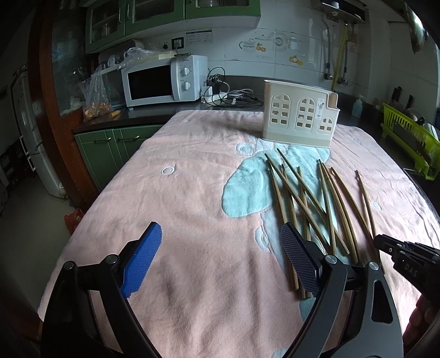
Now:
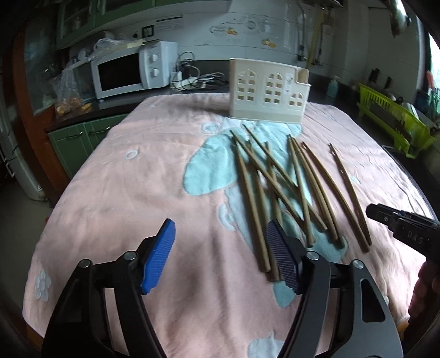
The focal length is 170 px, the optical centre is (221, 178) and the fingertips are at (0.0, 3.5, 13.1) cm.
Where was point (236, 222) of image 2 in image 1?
[271, 244]
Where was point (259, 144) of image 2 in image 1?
[291, 169]
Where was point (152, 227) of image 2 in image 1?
[193, 245]
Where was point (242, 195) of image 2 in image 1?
[276, 219]
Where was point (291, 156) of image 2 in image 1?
[321, 182]
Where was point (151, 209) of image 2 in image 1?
[191, 228]
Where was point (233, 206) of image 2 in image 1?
[268, 229]
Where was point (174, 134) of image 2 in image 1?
[210, 153]
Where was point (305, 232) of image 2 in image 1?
[330, 254]
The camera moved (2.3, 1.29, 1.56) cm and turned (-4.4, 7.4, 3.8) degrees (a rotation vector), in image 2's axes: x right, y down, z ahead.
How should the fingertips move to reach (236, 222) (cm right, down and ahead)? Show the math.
Match in image 1: (271, 244)
Lens distortion: too large to triangulate
Depth ≈ 18.2 cm
Right of the camera = (x - centre x) × depth / focal length = (236 - 221) × 18.2 / 170 = 1.6 cm
Down from the camera = (y - centre y) × depth / focal length = (222 - 178) × 18.2 / 170 = 4.7 cm
From the fingertips = (right, down, depth) - fingertips = (1.6, 4.7, 18.2) - (0.0, 3.5, 13.1) = (1.6, 1.2, 5.1) cm
Between the fingers? no
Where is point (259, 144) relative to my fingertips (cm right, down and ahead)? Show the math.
Match in image 1: (291, 169)
Lens distortion: small
With the camera's turn undone = (291, 169) rotated by (4.4, -7.4, -3.8) degrees = (266, 153)
Disparity in y = 153 - 144 = 9 px, too small to triangulate
Depth ≈ 27.8 cm
Right of the camera = (x - centre x) × depth / focal length = (259 - 221) × 27.8 / 170 = 6.2 cm
Down from the camera = (y - centre y) × depth / focal length = (144 - 178) × 27.8 / 170 = -5.6 cm
From the fingertips = (right, down, depth) - fingertips = (6.2, -5.6, 27.8) - (0.0, 3.5, 13.1) = (6.2, -9.1, 14.7) cm
Between the fingers? no
